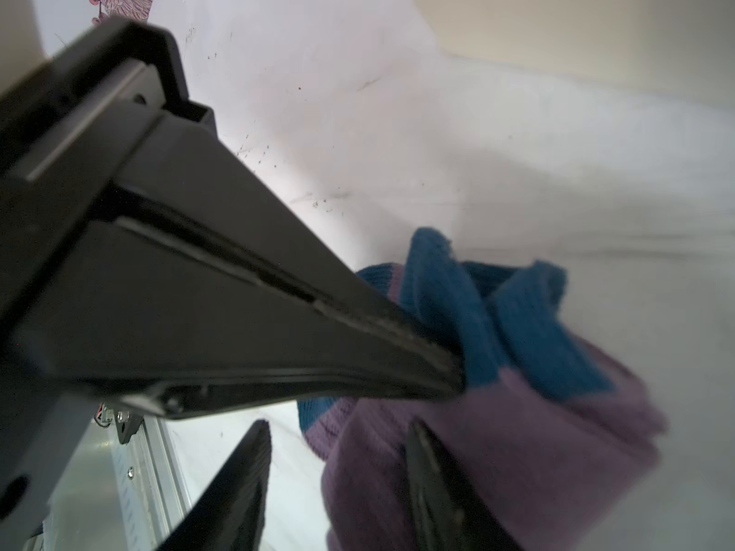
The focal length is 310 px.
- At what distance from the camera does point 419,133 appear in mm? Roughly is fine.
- 131 millimetres
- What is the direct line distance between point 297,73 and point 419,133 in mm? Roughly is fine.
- 101 millimetres
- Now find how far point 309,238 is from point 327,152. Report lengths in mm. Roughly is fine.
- 115 millimetres
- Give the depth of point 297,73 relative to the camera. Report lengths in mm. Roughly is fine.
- 180 millimetres
